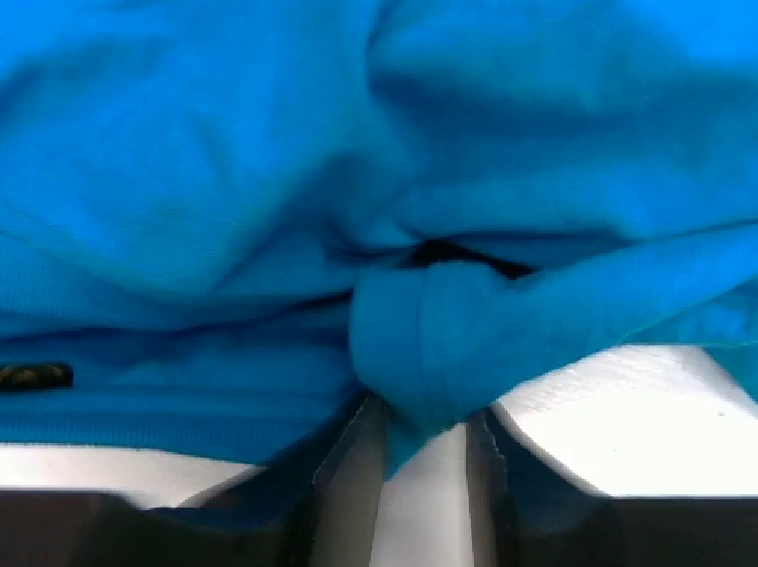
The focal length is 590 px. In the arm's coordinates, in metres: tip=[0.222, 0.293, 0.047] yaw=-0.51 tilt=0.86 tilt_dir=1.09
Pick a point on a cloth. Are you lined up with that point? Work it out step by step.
Cloth: pixel (224, 148)
Spot straight below the gripper: (426, 396)
Offset right in the image ≈ -0.035 m
Offset up in the image ≈ 0.052 m
Image right, in the arm's axes = (cos(yaw), sin(yaw)) = (cos(-0.51), sin(-0.51)) = (0.873, -0.488)
Image up, in the arm's axes = (-sin(yaw), cos(yaw)) = (0.488, 0.873)
Move = offset right × image right + offset up × image up = -0.035 × (0.873, -0.488) + 0.052 × (0.488, 0.873) = (-0.005, 0.062) m
Target = tip + move = (0.222, 0.293) + (-0.005, 0.062) = (0.217, 0.355) m
Length of the move = √((-0.005)² + 0.062²) = 0.062 m
Lined up (within 0.02 m)? 0.062 ≥ 0.02, so no
